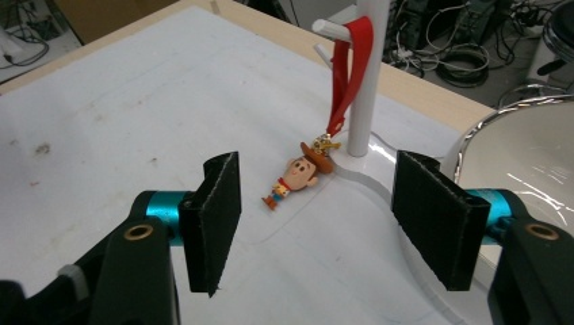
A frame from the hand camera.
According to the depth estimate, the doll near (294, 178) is 27.1 cm from the camera.
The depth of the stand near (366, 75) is 21.2 cm.
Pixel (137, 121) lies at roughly 37.2 cm from the camera.
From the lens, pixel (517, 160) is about 21.8 cm away.
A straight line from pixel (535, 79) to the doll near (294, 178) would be 142.2 cm long.
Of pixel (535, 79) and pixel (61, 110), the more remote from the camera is pixel (535, 79).
